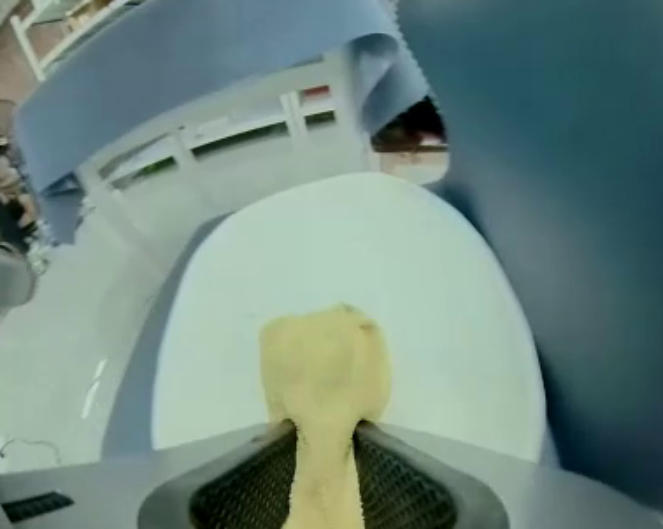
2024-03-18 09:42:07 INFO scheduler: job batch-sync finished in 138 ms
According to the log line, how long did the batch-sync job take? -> 138 ms
The point at (321,366) closer than 0.04 m to the lens? Yes or no? -> No
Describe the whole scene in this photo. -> A gripper with dark textured pads holds a soft, pale yellow item over a smooth white rounded surface. Around it are blue areas, including a blue covering draped over a white slatted piece of furniture. Part of a pale, shiny floor and some clutter can be seen at the left.
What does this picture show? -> It shows a robotic or hand-held gripper grasping a pale yellow, cloth-like item above a rounded white surface, with blue material nearby.
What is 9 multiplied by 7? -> 9 multiplied by 7 is 63.
